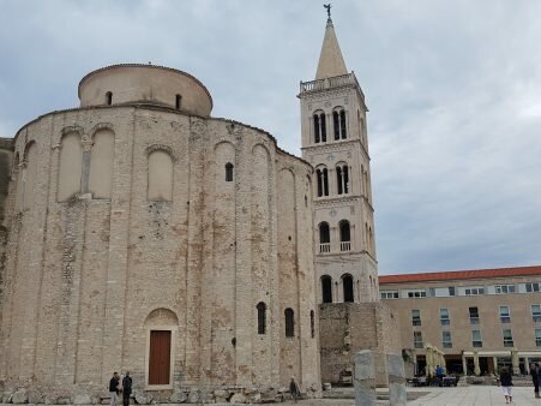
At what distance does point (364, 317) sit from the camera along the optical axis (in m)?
34.7

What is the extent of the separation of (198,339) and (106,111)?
9.71 meters

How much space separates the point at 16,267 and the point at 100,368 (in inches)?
237

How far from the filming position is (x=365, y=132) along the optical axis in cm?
5104

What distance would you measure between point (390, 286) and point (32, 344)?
4871cm

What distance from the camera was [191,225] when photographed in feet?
74.4

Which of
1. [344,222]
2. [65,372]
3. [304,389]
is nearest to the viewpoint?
[65,372]

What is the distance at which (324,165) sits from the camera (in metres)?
47.6

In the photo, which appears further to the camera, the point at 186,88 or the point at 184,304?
the point at 186,88

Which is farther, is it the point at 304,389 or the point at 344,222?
the point at 344,222

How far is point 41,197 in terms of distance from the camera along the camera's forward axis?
885 inches

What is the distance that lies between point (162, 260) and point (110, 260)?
1.92 meters

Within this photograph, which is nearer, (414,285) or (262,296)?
(262,296)

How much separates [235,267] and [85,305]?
580 cm

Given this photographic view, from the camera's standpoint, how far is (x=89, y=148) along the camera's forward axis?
22.6 m

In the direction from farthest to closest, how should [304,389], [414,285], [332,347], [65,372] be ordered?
1. [414,285]
2. [332,347]
3. [304,389]
4. [65,372]

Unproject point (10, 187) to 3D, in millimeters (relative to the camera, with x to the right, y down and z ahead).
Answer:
(-11553, -667, 25062)

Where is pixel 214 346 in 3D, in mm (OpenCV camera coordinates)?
(-2119, 5381, 21590)

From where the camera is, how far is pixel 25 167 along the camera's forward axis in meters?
24.0

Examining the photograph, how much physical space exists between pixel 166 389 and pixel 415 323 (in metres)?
45.6

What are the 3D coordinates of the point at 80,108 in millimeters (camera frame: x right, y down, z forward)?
(-7660, -3809, 22969)

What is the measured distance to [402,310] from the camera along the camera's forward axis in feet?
207

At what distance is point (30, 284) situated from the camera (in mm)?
21545
